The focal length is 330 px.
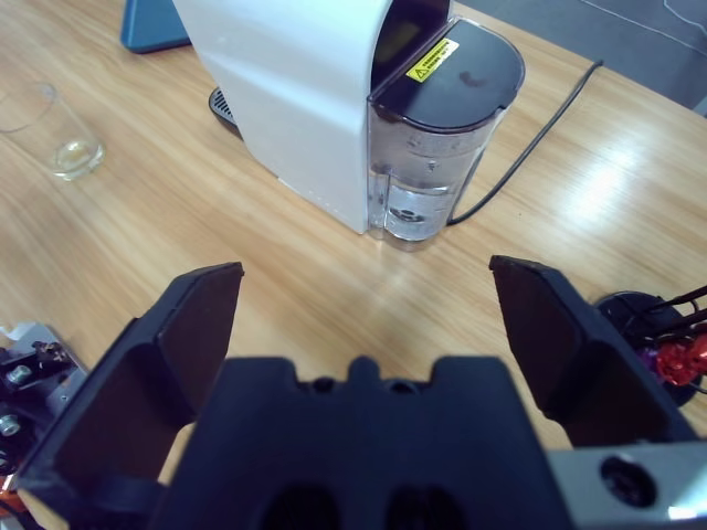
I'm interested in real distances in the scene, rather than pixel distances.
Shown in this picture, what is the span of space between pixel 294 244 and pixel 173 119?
0.25 meters

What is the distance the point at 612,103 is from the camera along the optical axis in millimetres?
425

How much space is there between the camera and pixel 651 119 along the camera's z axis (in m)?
0.41

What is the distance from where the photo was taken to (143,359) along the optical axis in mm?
75

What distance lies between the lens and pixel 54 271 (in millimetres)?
344

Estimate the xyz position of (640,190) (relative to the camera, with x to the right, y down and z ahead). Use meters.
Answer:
(0.320, -0.105, 0.374)

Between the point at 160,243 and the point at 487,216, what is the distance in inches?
14.12

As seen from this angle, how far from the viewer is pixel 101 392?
0.211 feet

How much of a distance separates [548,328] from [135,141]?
501mm

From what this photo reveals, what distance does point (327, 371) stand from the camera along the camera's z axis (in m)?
0.30

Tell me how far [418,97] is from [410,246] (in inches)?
6.30

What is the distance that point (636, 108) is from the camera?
0.42 metres

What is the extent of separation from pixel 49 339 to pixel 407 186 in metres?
0.36

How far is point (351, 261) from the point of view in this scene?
1.132 ft

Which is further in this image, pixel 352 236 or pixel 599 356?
pixel 352 236

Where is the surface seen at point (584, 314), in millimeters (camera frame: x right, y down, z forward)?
(56, 8, 82)

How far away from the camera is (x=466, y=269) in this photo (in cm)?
34.0

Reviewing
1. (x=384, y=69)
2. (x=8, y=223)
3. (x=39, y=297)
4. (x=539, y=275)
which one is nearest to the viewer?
(x=539, y=275)

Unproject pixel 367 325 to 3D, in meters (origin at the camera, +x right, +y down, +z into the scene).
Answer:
(0.004, 0.043, 0.320)

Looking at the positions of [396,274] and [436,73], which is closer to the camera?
[436,73]

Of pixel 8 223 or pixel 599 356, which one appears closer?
pixel 599 356

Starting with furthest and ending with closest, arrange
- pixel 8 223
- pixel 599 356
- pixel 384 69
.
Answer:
pixel 8 223
pixel 384 69
pixel 599 356

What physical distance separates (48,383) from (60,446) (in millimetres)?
326
